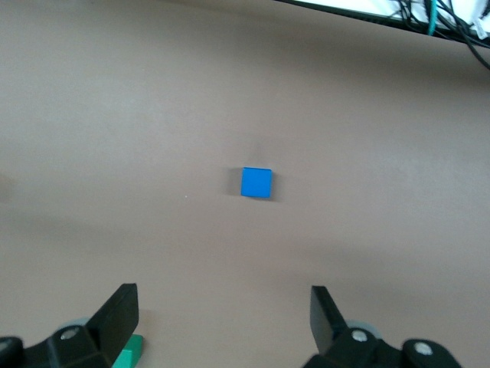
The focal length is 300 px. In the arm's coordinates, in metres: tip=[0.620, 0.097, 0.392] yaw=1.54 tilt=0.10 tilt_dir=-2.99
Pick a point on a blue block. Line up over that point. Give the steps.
Blue block: at (256, 179)
Where the gripper would land: (243, 212)
Offset right in the image: about 0.025 m
Offset up in the image: about 0.062 m
Image right, in the arm's axes = (cos(yaw), sin(yaw)) = (cos(1.54), sin(1.54)) = (0.031, 1.000)
Image up, in the arm's axes = (-sin(yaw), cos(yaw)) = (-1.000, 0.031)
Move = offset right * image right + offset up * image up = 0.025 * (0.031, 1.000) + 0.062 * (-1.000, 0.031) = (-0.061, 0.027) m
Target = tip + move = (0.620, 0.097) + (-0.061, 0.027) = (0.559, 0.124) m
Length of the move = sqrt((-0.061)^2 + 0.027^2) = 0.067 m
Lined up to begin with (within 0.02 m)? 0.067 >= 0.02, so no
